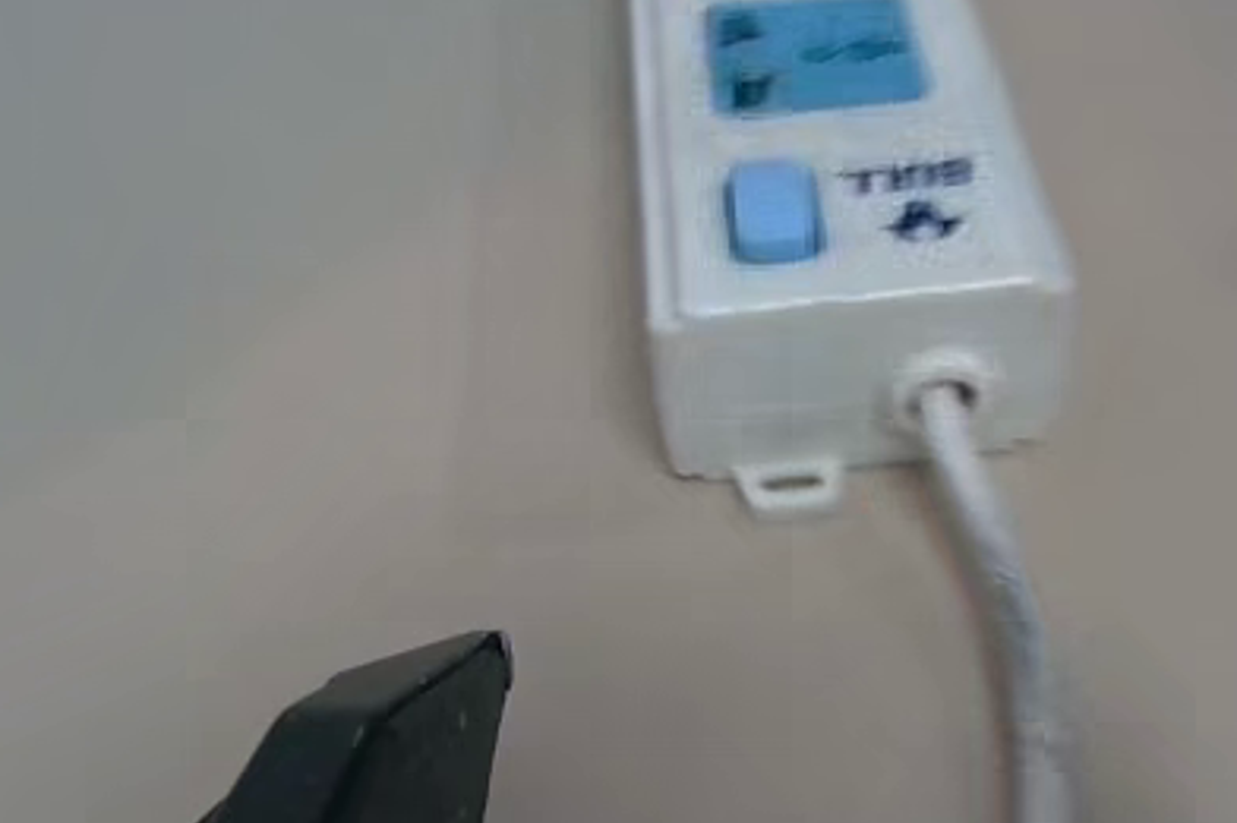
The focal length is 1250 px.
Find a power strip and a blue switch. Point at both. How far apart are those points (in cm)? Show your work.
Power strip: at (850, 238), depth ~ 16.2 cm
Blue switch: at (774, 193), depth ~ 16.3 cm
Offset in the image plane ~ 1.2 cm
Depth offset = 16.3 - 16.2 = 0.1 cm
Straight-line distance = sqrt(offset in the image plane**2 + depth offset**2) = sqrt(1.2**2 + 0.1**2) = 1.2 cm
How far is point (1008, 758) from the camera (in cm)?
15.3
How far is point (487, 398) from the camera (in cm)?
19.5
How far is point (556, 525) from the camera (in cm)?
18.0
